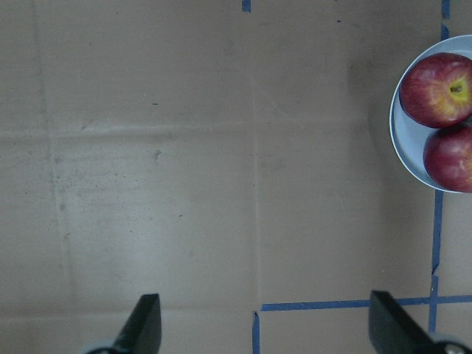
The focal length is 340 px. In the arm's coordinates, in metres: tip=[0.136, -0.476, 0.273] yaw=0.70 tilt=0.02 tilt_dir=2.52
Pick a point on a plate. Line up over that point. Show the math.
Plate: at (408, 134)
Going straight down, the gripper lands at: (248, 206)
Error right in the image ≈ 0.193 m
Error up in the image ≈ 0.087 m
Image right, in the arm's axes = (cos(yaw), sin(yaw)) = (cos(0.70), sin(0.70)) = (0.765, 0.644)
Image up, in the arm's axes = (-sin(yaw), cos(yaw)) = (-0.644, 0.765)
Move = error right · image right + error up · image up = 0.193 · (0.765, 0.644) + 0.087 · (-0.644, 0.765) = (0.092, 0.191) m
Target = tip + move = (0.136, -0.476) + (0.092, 0.191) = (0.228, -0.285) m
Distance to move = √(0.092² + 0.191²) = 0.212 m
Lined up before moving (within 0.02 m)? 0.212 ≥ 0.02, so no
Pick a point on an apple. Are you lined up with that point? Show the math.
Apple: at (435, 94)
Going straight down, the gripper lands at: (248, 206)
Error right in the image ≈ 0.191 m
Error up in the image ≈ 0.126 m
Image right, in the arm's axes = (cos(yaw), sin(yaw)) = (cos(0.70), sin(0.70)) = (0.765, 0.644)
Image up, in the arm's axes = (-sin(yaw), cos(yaw)) = (-0.644, 0.765)
Move = error right · image right + error up · image up = 0.191 · (0.765, 0.644) + 0.126 · (-0.644, 0.765) = (0.065, 0.219) m
Target = tip + move = (0.136, -0.476) + (0.065, 0.219) = (0.201, -0.257) m
Distance to move = √(0.065² + 0.219²) = 0.228 m
Lined up (within 0.02 m)? 0.228 ≥ 0.02, so no
